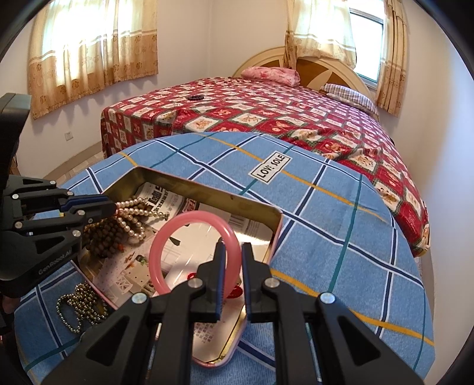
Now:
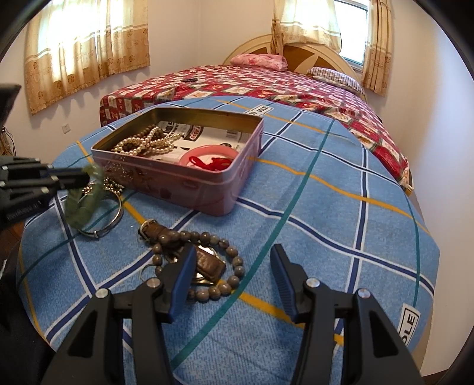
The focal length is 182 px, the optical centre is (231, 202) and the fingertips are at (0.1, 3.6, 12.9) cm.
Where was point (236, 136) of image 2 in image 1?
[243, 224]
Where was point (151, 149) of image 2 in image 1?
[132, 234]
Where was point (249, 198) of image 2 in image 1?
[250, 342]
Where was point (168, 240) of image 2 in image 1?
out of view
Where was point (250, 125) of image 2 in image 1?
[262, 211]
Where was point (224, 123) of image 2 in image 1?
[227, 204]
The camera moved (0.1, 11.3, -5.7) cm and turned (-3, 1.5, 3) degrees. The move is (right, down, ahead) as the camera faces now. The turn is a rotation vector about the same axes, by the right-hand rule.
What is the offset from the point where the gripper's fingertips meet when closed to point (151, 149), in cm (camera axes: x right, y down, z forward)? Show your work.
In image 1: (132, 234)
Lens distortion: too large to triangulate
Estimated depth ≈ 23.4 cm
Right of the camera ≈ -11.3 cm
Down from the camera ≈ -7.6 cm
Offset = (right, down, depth) - fingertips = (-11.3, -7.6, 23.4) - (0.1, 3.6, 12.9) = (-11.4, -11.2, 10.5) cm
Between the fingers? no
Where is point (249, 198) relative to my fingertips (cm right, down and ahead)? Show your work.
In image 1: (250, 342)
Lens distortion: too large to triangulate
Estimated depth ≈ 18.0 cm
Right of the camera = (x - centre x) * depth / focal length = (249 - 231) * 18.0 / 182 = 1.8 cm
Down from the camera = (y - centre y) * depth / focal length = (198 - 202) * 18.0 / 182 = -0.4 cm
Offset = (right, down, depth) - fingertips = (1.8, -0.4, 18.0) - (0.1, 3.6, 12.9) = (1.7, -4.0, 5.1) cm
Between the fingers? no
